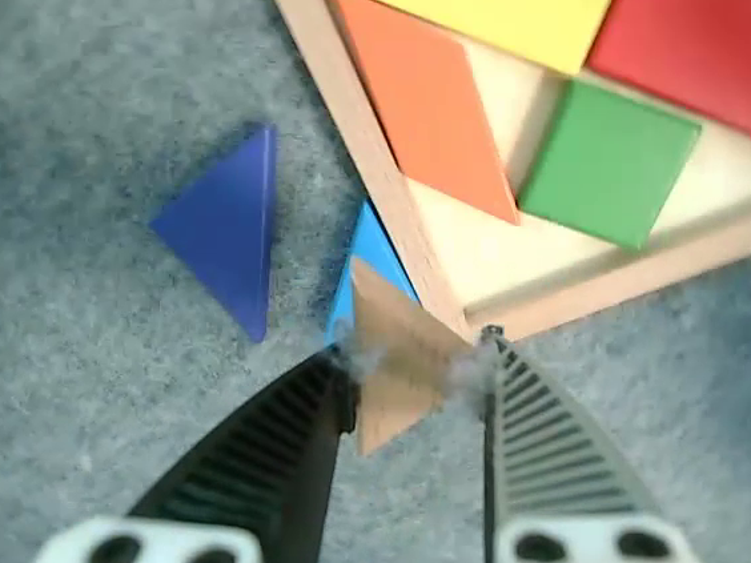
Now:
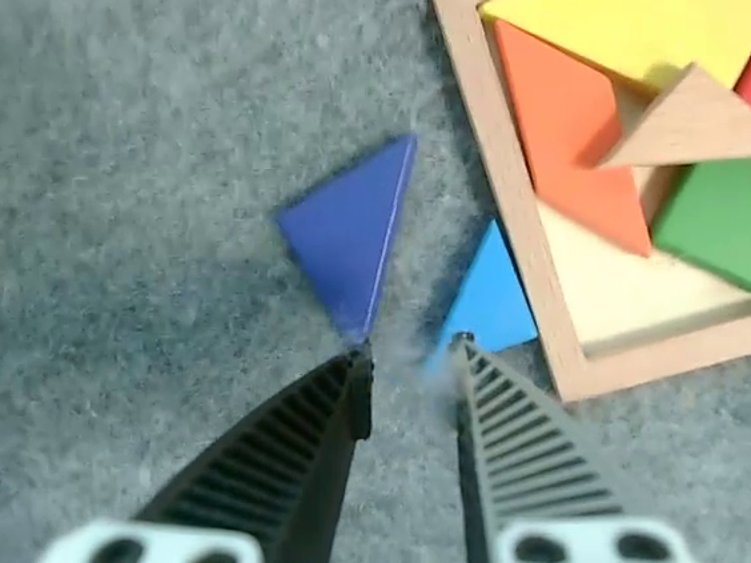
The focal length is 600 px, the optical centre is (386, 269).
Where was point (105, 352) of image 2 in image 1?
[19, 356]
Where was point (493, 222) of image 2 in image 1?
[365, 203]
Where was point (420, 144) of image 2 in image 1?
[281, 126]
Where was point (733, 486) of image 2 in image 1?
[608, 406]
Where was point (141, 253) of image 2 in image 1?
[26, 264]
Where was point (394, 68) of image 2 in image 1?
[239, 44]
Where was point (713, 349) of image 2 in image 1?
[581, 302]
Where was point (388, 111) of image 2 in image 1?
[242, 93]
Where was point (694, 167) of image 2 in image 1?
[555, 133]
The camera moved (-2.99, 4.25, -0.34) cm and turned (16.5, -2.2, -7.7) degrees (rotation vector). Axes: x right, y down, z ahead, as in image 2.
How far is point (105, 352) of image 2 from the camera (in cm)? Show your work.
Match in image 1: (19, 356)
Lens distortion: small
Corrected for the turn = (19, 356) rotated by (-16.5, 2.2, 7.7) degrees = (3, 487)
Disparity in y = 487 - 352 = 135 px
Pixels from centre = 487 - 269 = 218 px
Depth = (focal length * move down - pixels from centre * move ahead) / disparity = (600 * 4.25 - 218 * (-0.34)) / 135 = (2550 - (-74.12)) / 135 = 2624.12 / 135 = 19.4 cm
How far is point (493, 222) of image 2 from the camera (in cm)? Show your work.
Match in image 1: (365, 203)
Lens distortion: small
Corrected for the turn = (365, 203) rotated by (-16.5, 2.2, 7.7) degrees = (385, 376)
Disparity in y = 376 - 222 = 154 px
Pixels from centre = 376 - 269 = 107 px
Depth = (focal length * move down - pixels from centre * move ahead) / disparity = (600 * 4.25 - 107 * (-0.34)) / 154 = (2550 - (-36.38)) / 154 = 2586.38 / 154 = 16.8 cm
